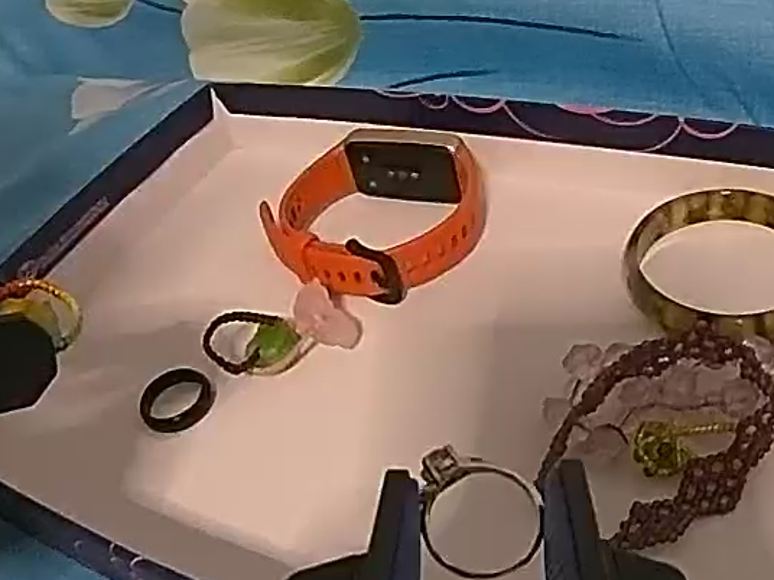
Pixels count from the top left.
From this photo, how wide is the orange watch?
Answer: 2.7 inches
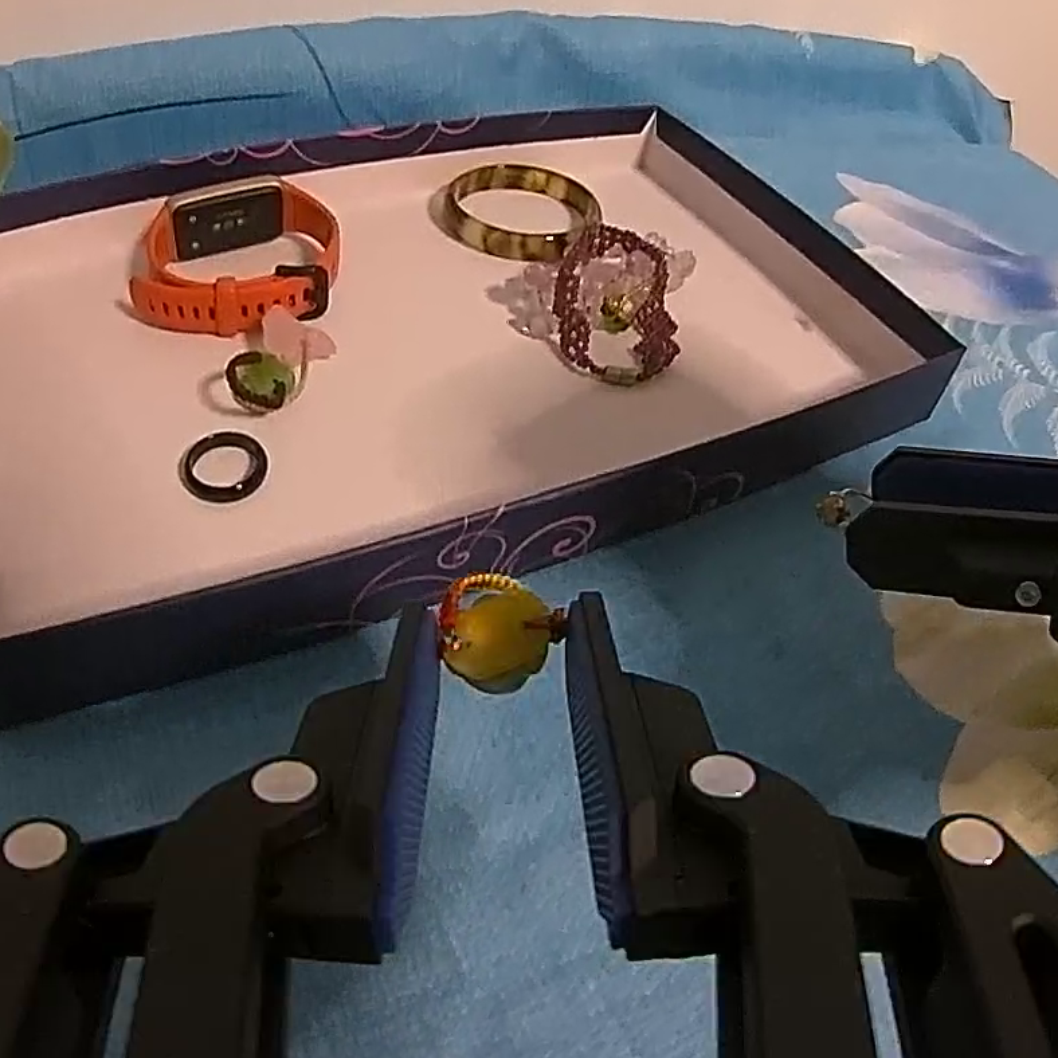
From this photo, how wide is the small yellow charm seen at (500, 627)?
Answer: 0.7 inches
